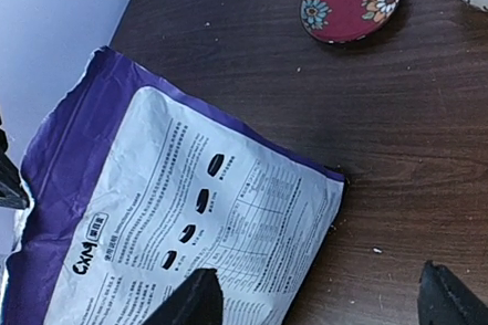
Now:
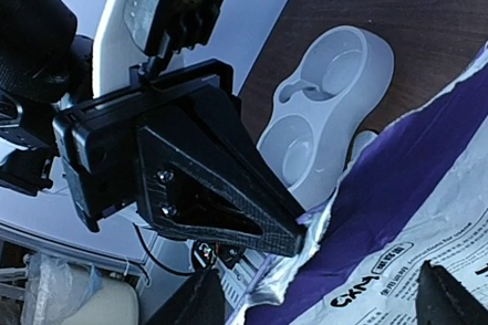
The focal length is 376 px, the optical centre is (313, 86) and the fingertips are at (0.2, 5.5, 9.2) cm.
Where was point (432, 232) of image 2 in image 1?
[112, 203]
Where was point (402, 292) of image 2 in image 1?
[123, 258]
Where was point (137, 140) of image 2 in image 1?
out of view
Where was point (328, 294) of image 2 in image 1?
[65, 260]
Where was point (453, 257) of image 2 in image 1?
[147, 225]
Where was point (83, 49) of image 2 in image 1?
out of view
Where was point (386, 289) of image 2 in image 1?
[107, 255]
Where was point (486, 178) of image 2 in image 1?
[139, 159]
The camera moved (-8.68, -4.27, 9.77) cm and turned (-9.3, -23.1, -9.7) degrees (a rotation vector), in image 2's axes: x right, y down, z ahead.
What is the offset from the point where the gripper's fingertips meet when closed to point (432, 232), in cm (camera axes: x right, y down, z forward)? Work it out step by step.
Match in image 1: (112, 203)
Lens distortion: too large to triangulate
Estimated depth ~ 14.5 cm
Right of the camera ~ 5.0 cm
Down from the camera ~ 6.2 cm
Offset = (right, down, depth) - fingertips = (5.0, 6.2, 14.5) - (0.2, 5.5, 9.2) = (4.8, 0.7, 5.3) cm
If I closed now, would that point be between the fingertips? no
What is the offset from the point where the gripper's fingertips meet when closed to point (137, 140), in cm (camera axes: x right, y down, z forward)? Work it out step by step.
Match in image 1: out of view, so can't triangulate
Estimated depth ~ 14.3 cm
Right of the camera ~ -7.3 cm
Down from the camera ~ 2.2 cm
Offset = (right, down, depth) - fingertips = (-7.3, 2.2, 14.3) - (0.2, 5.5, 9.2) = (-7.5, -3.3, 5.1) cm
If I closed now, would that point be between the fingertips? no
